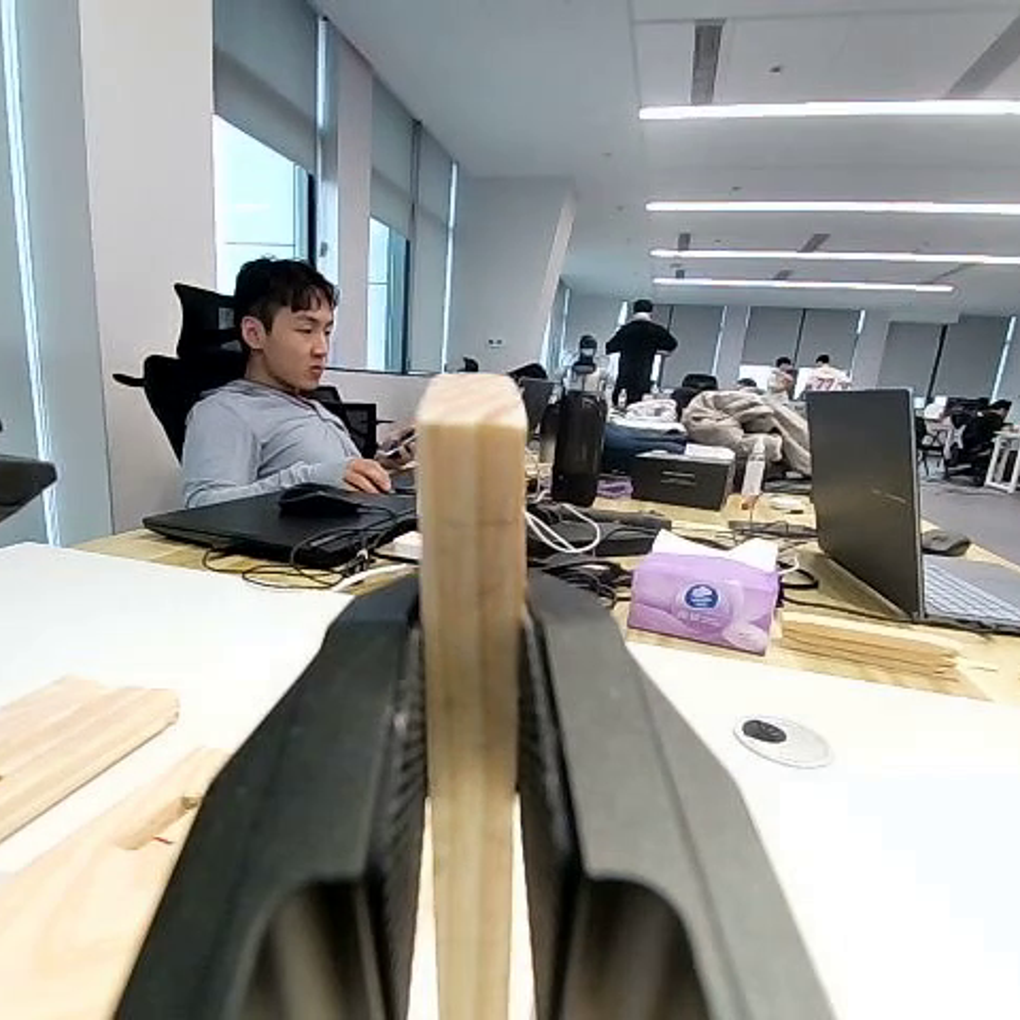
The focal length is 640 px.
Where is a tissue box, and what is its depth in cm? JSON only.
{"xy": [717, 600], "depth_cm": 56.8}
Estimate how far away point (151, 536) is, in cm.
78.4
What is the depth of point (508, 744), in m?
0.086
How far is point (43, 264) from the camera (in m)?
1.547
